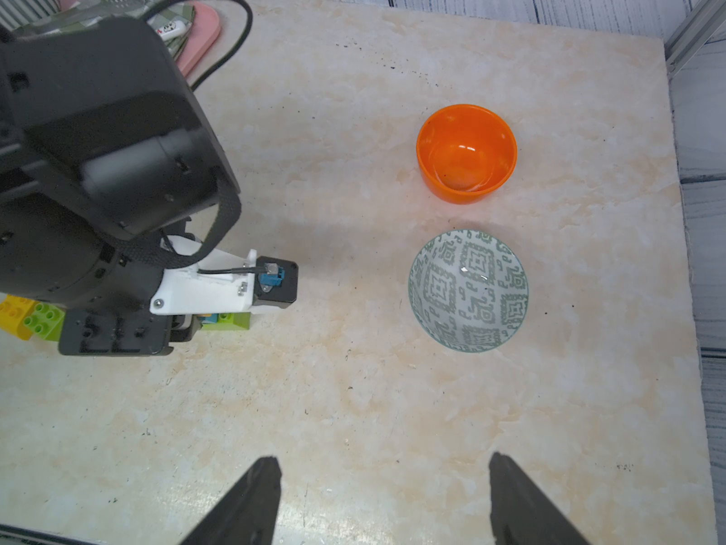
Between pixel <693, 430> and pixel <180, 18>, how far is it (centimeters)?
76.8
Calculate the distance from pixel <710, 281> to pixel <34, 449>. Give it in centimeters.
74.7
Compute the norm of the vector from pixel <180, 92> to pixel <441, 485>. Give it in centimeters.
33.6
